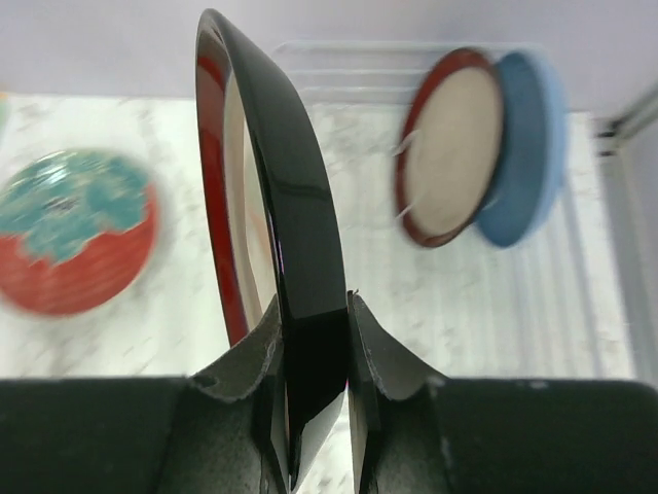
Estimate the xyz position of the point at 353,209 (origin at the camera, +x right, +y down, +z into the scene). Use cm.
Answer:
(3.3, -4.9, 51.7)

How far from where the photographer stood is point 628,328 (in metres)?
0.48

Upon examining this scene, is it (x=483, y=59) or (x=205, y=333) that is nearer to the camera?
(x=483, y=59)

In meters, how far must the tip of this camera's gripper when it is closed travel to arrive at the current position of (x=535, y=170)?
0.27

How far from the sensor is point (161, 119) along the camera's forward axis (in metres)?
0.55

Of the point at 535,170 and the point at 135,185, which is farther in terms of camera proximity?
the point at 135,185

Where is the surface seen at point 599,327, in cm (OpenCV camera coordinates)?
(32.7, 9.6, 47.7)

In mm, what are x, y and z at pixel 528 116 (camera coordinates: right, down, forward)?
(168, -109, 332)

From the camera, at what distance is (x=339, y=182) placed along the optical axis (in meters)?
0.53

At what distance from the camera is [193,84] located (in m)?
0.53

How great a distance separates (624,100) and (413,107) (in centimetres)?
30.5

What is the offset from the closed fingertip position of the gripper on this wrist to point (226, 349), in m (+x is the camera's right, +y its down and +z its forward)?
(-0.115, 0.097, 0.317)

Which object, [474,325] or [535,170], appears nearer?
[535,170]

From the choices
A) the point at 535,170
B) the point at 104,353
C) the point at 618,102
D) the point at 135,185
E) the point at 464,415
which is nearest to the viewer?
the point at 464,415

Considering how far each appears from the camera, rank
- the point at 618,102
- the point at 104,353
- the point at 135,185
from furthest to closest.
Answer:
the point at 618,102 > the point at 135,185 > the point at 104,353

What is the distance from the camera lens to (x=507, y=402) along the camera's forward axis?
0.03 m

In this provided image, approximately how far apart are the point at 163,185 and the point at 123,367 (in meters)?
0.23

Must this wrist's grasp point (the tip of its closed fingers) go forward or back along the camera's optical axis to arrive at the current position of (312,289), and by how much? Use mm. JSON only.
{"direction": "back", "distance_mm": 36}

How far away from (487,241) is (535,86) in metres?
0.16

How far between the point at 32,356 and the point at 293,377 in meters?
0.50

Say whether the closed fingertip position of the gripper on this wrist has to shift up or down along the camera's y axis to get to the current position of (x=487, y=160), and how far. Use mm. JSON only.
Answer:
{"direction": "up", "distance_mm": 96}

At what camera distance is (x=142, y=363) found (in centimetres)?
46.0

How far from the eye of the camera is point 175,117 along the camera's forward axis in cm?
55.4

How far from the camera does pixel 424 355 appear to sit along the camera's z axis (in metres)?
0.47

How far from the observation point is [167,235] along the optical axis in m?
0.51

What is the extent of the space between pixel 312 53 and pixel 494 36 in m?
0.21

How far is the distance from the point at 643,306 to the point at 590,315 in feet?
0.23
